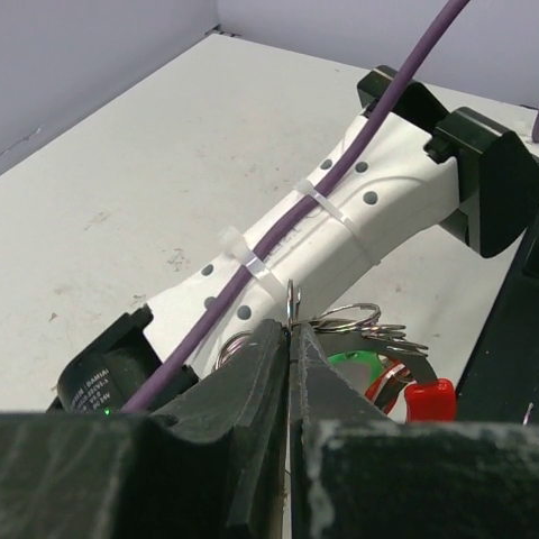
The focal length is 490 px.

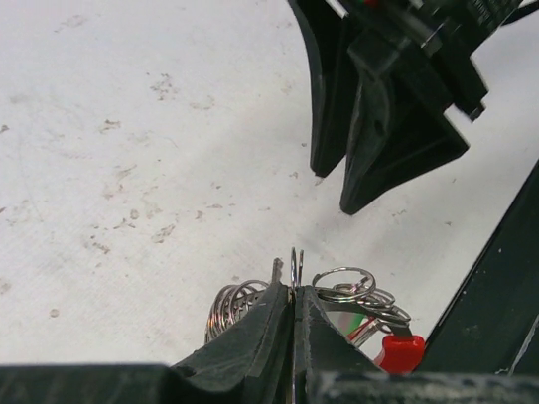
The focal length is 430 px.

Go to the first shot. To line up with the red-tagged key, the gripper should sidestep right.
